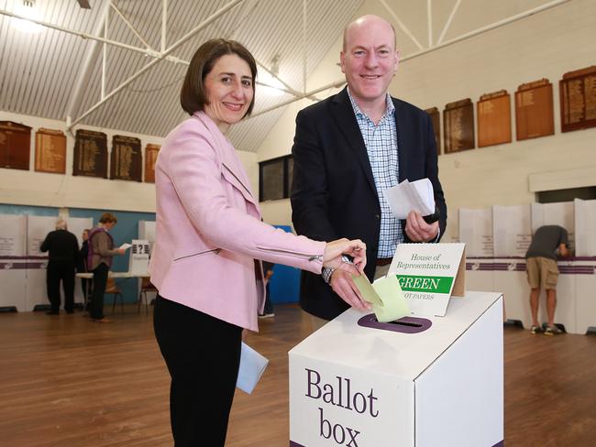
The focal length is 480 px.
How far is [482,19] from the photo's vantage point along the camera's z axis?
315 inches

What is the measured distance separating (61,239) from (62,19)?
3718mm

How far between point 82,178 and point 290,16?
5501 mm

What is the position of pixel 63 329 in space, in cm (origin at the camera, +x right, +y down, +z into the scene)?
(-320, 144, 660)

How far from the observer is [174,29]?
9133mm

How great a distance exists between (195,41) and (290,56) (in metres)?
2.14

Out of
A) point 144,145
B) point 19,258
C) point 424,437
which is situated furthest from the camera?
point 144,145

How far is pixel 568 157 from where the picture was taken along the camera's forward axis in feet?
22.8

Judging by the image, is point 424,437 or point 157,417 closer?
point 424,437

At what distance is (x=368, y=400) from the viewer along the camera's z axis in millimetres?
884

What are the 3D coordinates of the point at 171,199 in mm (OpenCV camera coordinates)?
(-309, -59, 1179)

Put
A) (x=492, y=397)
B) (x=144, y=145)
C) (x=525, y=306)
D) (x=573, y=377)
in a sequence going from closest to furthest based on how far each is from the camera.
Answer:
(x=492, y=397), (x=573, y=377), (x=525, y=306), (x=144, y=145)

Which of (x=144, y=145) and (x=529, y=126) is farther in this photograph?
(x=144, y=145)

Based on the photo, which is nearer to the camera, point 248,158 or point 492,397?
point 492,397

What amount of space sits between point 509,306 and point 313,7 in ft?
22.8

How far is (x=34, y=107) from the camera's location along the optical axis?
31.6 ft

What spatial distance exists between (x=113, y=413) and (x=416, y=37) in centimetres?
842

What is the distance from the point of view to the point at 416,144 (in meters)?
1.55

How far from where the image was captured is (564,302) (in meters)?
6.43

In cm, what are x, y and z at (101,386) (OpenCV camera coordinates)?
(-148, 122, 363)

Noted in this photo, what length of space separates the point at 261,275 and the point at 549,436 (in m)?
2.14

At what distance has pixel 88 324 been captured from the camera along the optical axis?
708 centimetres

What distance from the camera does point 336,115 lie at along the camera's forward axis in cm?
152
